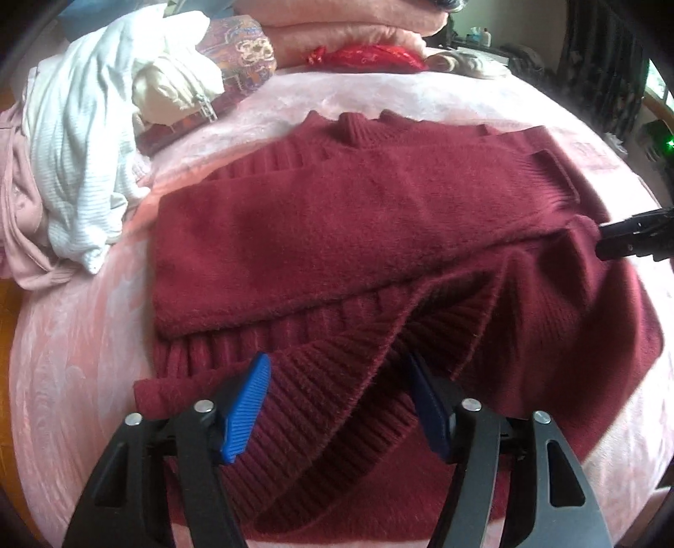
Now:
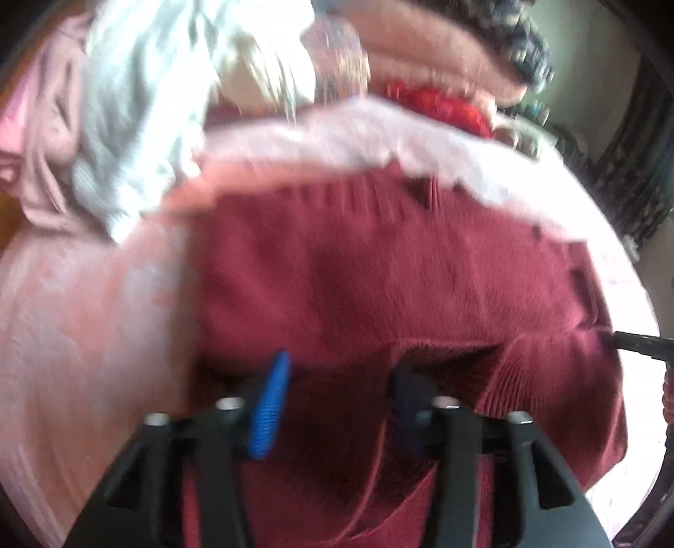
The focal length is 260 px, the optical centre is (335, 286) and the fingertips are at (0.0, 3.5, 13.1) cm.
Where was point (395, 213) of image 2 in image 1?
[317, 157]
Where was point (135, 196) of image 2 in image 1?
[99, 231]
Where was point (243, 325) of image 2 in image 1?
[184, 292]
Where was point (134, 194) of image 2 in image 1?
[98, 230]
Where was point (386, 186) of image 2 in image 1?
[307, 138]
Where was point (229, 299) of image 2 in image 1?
[173, 276]
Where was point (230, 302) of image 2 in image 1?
[173, 278]
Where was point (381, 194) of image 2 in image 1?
[303, 147]
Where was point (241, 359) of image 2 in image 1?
[186, 319]
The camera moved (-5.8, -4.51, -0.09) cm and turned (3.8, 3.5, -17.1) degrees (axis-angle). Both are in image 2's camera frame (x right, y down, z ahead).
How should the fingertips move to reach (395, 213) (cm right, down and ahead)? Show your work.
Same point in image 1: (317, 157)
Lens distortion: small
With the camera's turn undone = (317, 157) rotated by (-3.8, -3.5, 17.1) degrees = (337, 176)
Shift in x = 337 - 395 = -58 px
Pixels from centre = 337 - 335 = 2 px
Depth = (focal length × move right - pixels from centre × move ahead) / shift = (260 × (-5.8) - 2 × (-0.09)) / (-58) = (-1508 - (-0.18)) / (-58) = -1507.82 / (-58) = 26.0 cm
Right of the camera ≈ 6.2 cm
Down from the camera ≈ -7.7 cm
Offset = (right, down, depth) - fingertips = (6.2, -7.7, 26.0) - (0.0, 3.5, 13.1) = (6.2, -11.2, 12.9) cm
Is that point where the fingertips would close? no
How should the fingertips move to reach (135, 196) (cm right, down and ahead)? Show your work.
Same point in image 1: (99, 231)
Lens distortion: too large to triangulate
Estimated depth ≈ 20.7 cm
Right of the camera ≈ -22.0 cm
Down from the camera ≈ -9.8 cm
Offset = (right, down, depth) - fingertips = (-22.0, -9.8, 20.7) - (0.0, 3.5, 13.1) = (-22.0, -13.3, 7.6) cm
Is that point where the fingertips would close? no
